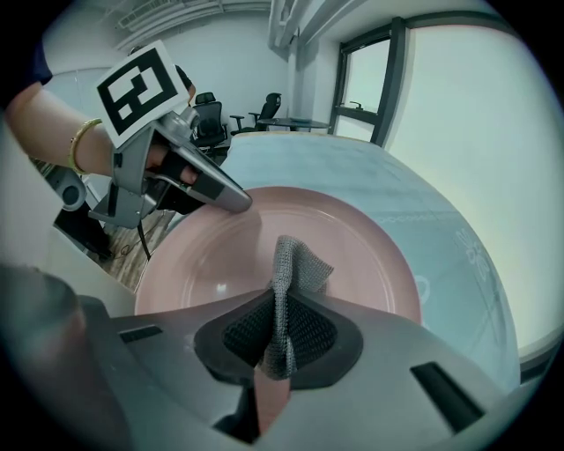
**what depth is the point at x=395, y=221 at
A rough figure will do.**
19 cm

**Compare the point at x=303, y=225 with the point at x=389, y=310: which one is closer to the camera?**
the point at x=389, y=310

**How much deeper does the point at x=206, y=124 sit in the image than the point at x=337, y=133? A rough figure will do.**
23 cm

